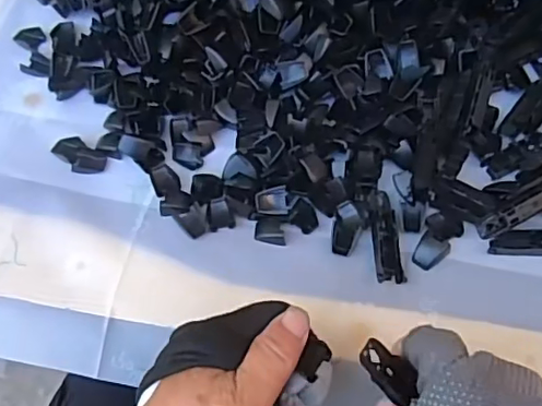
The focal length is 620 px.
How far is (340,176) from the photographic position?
416mm

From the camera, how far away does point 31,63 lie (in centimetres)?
50.1

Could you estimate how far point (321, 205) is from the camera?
0.416 meters

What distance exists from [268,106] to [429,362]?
0.239 metres

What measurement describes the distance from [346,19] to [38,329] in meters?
0.304

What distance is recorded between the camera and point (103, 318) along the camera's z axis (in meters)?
0.398

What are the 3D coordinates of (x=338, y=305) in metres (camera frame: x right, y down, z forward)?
(0.043, 0.065, 0.392)

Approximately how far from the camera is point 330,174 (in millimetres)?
426

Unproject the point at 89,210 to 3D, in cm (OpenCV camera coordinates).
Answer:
(-12.7, 0.5, 43.2)

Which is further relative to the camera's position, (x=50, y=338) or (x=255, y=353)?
(x=50, y=338)

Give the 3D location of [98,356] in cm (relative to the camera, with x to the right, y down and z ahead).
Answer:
(-11.1, 9.9, 39.6)

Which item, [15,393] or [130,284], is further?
[15,393]

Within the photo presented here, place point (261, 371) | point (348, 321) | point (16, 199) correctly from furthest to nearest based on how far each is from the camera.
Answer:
point (16, 199)
point (348, 321)
point (261, 371)

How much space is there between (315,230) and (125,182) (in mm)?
142

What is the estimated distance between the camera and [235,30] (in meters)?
0.468

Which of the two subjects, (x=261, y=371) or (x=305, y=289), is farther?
(x=305, y=289)

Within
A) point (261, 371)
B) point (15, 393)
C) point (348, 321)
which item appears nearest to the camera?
point (261, 371)

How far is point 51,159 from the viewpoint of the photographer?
451 mm

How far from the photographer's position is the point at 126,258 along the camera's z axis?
41.2 centimetres

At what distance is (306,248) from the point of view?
410 millimetres

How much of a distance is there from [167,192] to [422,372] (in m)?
0.222

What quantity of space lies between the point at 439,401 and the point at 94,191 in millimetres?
280

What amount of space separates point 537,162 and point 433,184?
0.080m
